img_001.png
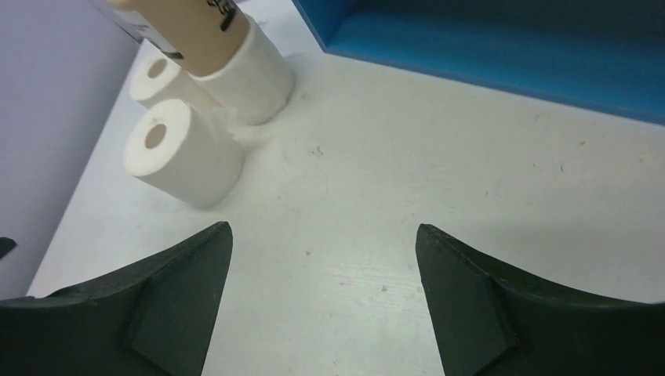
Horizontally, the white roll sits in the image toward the left.
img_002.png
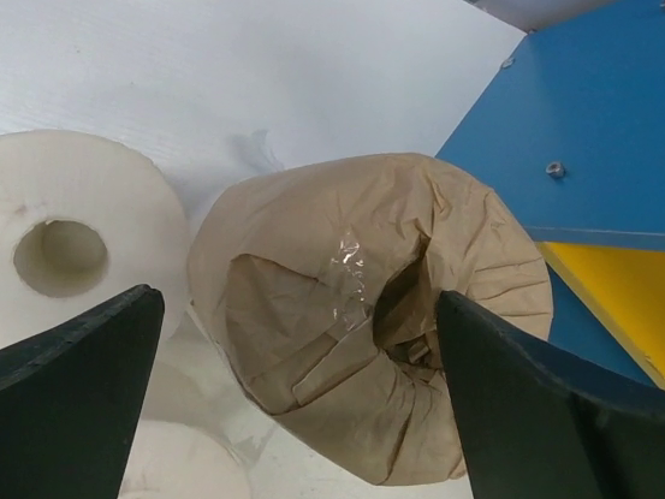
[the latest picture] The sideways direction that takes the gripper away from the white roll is right.
